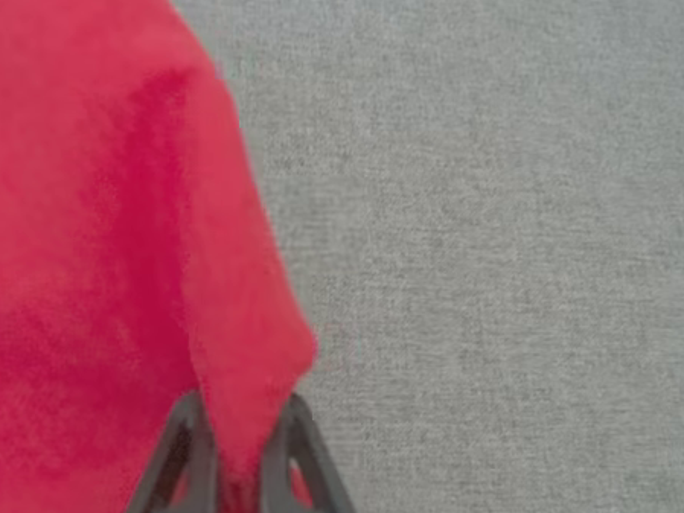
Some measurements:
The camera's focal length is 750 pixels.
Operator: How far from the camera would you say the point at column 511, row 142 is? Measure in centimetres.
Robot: 24 cm
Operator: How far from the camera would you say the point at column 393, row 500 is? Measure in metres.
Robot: 0.18 m
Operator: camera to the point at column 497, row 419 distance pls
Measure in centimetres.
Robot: 20 cm
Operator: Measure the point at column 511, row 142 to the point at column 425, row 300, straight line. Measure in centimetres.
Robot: 7 cm
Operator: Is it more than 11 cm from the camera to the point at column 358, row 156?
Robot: yes
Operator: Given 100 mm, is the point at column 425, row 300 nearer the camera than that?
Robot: no
